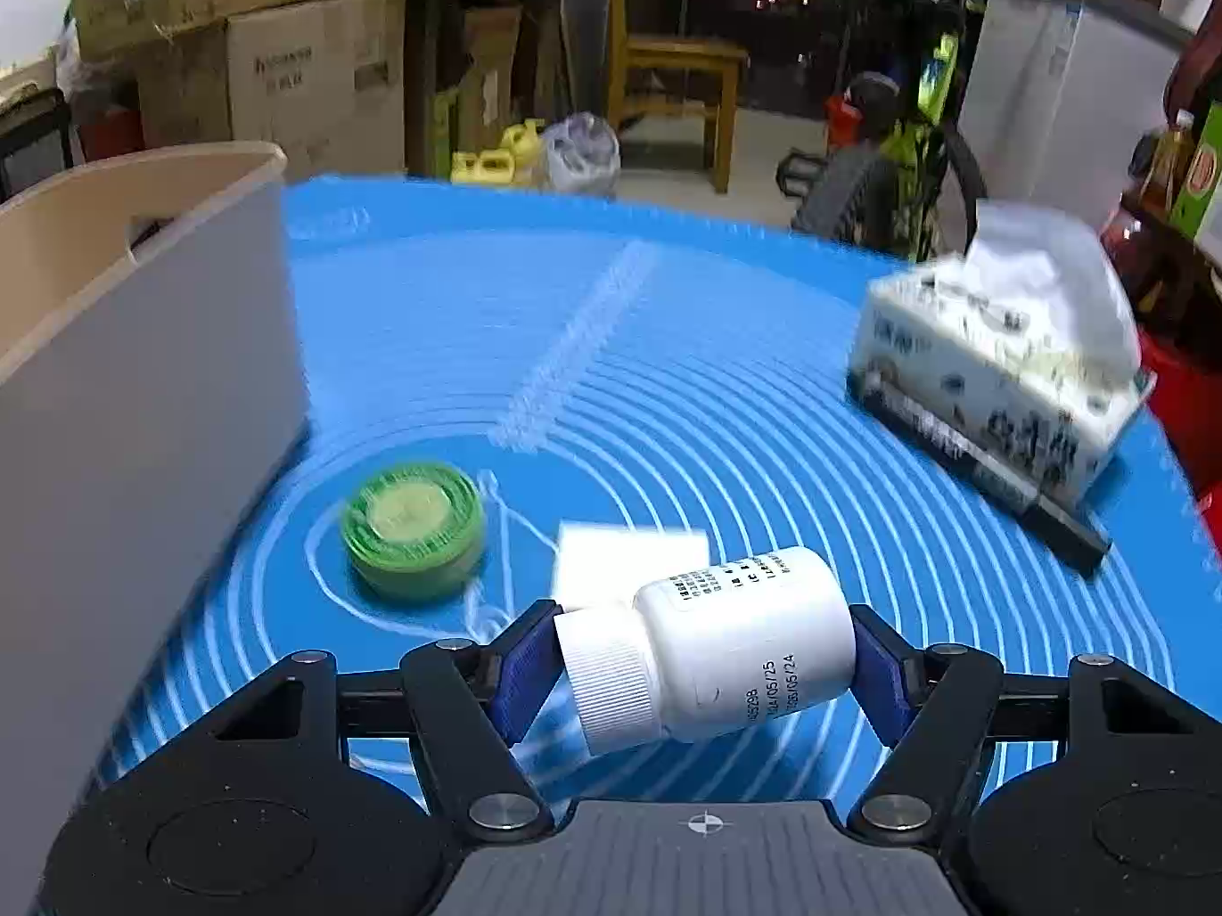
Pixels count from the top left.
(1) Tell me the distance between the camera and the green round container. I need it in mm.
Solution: About 197 millimeters
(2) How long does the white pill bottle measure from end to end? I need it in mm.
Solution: About 53 millimeters
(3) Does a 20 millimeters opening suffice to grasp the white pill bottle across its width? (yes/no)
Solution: No
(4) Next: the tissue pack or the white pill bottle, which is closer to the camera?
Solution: The white pill bottle
